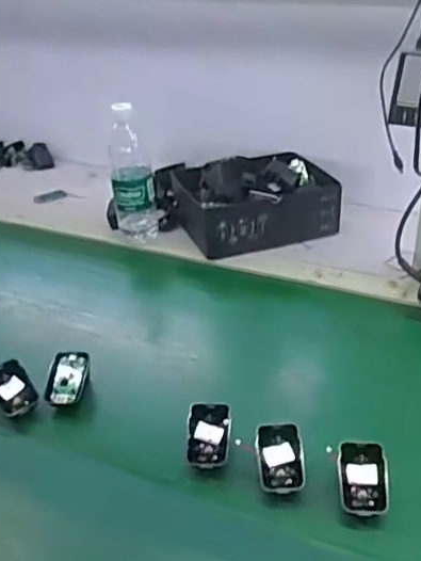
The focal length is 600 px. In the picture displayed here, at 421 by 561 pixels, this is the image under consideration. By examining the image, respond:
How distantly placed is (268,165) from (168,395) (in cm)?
44.3

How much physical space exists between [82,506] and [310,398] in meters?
0.450

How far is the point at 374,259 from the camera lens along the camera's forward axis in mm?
931

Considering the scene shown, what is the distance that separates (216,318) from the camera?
101.5 cm

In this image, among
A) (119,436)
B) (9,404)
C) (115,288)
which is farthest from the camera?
(115,288)

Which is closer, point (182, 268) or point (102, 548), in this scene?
point (102, 548)

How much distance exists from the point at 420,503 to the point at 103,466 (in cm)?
54.3

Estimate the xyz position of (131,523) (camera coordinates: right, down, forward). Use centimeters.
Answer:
(-11.0, 34.1, 84.0)

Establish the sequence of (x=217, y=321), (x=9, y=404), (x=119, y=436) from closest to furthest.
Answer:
1. (x=9, y=404)
2. (x=119, y=436)
3. (x=217, y=321)

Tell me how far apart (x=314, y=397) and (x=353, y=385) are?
0.237ft

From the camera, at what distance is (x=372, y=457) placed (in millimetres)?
575

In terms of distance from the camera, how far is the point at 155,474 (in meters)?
0.859

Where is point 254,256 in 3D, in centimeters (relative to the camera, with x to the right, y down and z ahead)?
(7.0, -3.8, 95.2)

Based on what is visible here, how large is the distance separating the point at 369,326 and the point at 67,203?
25.32 inches

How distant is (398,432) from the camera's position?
39.88 inches

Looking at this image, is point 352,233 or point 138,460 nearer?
point 138,460

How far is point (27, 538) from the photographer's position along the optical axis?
74.6 centimetres

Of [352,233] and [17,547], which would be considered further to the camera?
[352,233]

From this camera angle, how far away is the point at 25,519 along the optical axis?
74.1cm

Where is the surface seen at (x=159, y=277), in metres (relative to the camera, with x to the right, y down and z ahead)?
(-0.081, -0.004, 0.949)

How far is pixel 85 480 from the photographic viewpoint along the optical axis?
0.787 m

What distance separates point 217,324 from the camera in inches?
40.03

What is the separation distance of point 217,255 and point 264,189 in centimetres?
14.7
